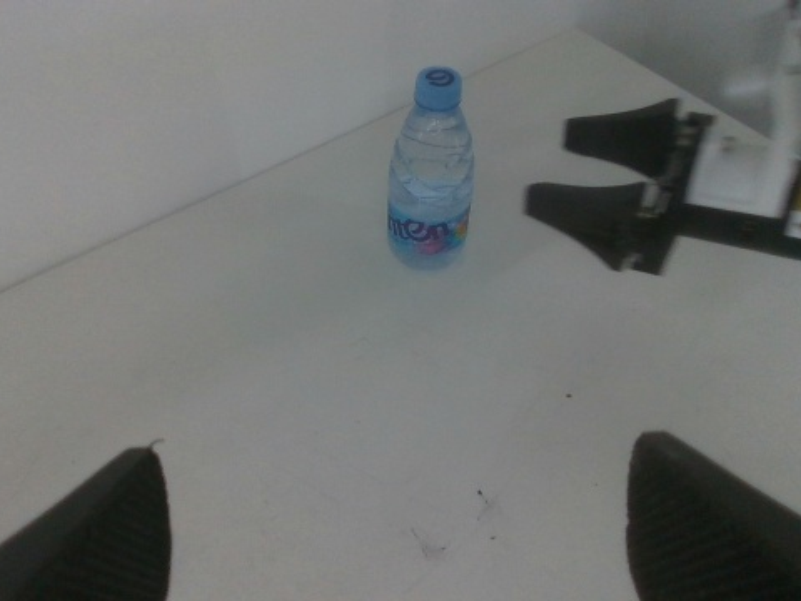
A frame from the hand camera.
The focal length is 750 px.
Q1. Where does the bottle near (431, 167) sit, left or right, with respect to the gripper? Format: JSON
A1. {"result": "right"}

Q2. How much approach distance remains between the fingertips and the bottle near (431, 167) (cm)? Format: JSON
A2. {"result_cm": 44.0}

